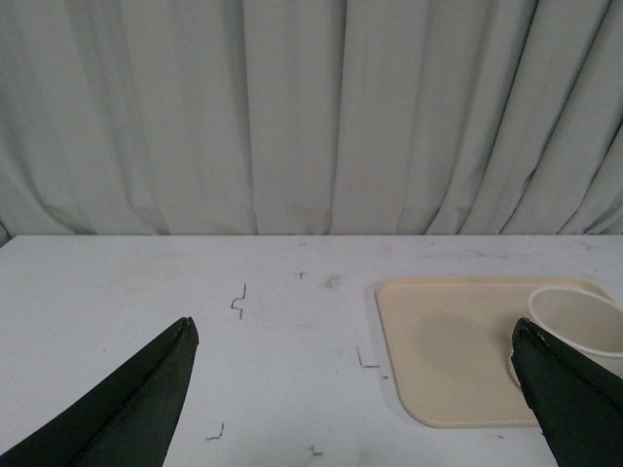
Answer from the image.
Operator: The plate at (x=443, y=337) is less than 1000 mm from camera, true? True or false?
Robot: true
Operator: The spot at (x=260, y=102) is less than 370 mm from camera, true? True or false?
Robot: false
Operator: The spot at (x=559, y=358) is less than 140 mm from camera, true? True or false?
Robot: true
Operator: The spot at (x=126, y=43) is less than 600 mm from camera, true? True or false?
Robot: true
Operator: The spot at (x=469, y=195) is less than 1000 mm from camera, true? True or false?
Robot: true
